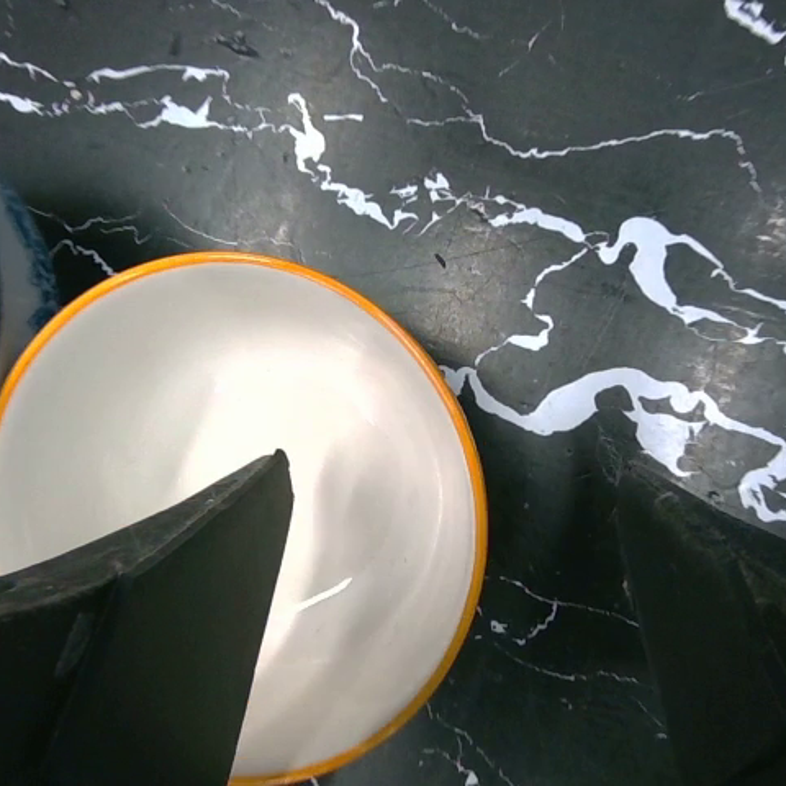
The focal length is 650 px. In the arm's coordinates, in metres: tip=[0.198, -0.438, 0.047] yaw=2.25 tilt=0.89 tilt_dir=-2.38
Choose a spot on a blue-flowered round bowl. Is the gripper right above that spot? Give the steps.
Blue-flowered round bowl: pixel (2, 298)
Going straight down, the gripper lands at: (450, 479)
Offset right in the picture ≈ -0.094 m
Offset up in the picture ≈ 0.040 m
Picture right, in the arm's axes = (cos(yaw), sin(yaw)) = (cos(2.25), sin(2.25)) = (-0.628, 0.778)
Picture up, in the arm's axes = (-sin(yaw), cos(yaw)) = (-0.778, -0.628)
Move = offset right * picture right + offset up * picture up = -0.094 * (-0.628, 0.778) + 0.040 * (-0.778, -0.628) = (0.028, -0.098) m
Target = tip + move = (0.198, -0.438) + (0.028, -0.098) = (0.226, -0.536) m
Distance to move = sqrt(0.028^2 + (-0.098)^2) = 0.102 m
Lined up (within 0.02 m)? 0.102 >= 0.02, so no
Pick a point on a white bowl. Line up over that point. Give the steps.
White bowl: pixel (195, 364)
Going straight down, the gripper lands at: (450, 479)
Offset right in the picture ≈ -0.060 m
Offset up in the picture ≈ 0.026 m
Picture right, in the arm's axes = (cos(yaw), sin(yaw)) = (cos(2.25), sin(2.25)) = (-0.628, 0.778)
Picture up, in the arm's axes = (-sin(yaw), cos(yaw)) = (-0.778, -0.628)
Move = offset right * picture right + offset up * picture up = -0.060 * (-0.628, 0.778) + 0.026 * (-0.778, -0.628) = (0.017, -0.063) m
Target = tip + move = (0.198, -0.438) + (0.017, -0.063) = (0.215, -0.501) m
Distance to move = sqrt(0.017^2 + (-0.063)^2) = 0.065 m
Lined up to begin with (within 0.02 m)? 0.065 >= 0.02, so no
